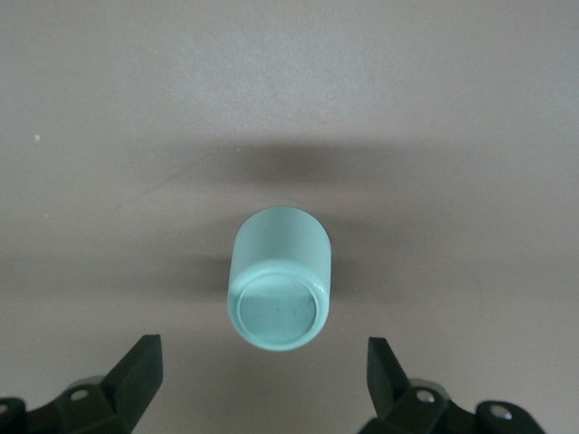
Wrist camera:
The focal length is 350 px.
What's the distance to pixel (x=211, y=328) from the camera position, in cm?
Approx. 28 centimeters

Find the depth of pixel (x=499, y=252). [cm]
Approx. 27 centimeters

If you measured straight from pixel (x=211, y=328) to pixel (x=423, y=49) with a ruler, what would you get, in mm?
Approx. 258 millimeters

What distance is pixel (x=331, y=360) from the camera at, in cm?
Approx. 29 centimeters

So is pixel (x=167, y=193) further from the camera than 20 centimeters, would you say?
Yes

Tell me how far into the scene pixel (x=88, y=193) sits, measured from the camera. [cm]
Approx. 25 centimeters

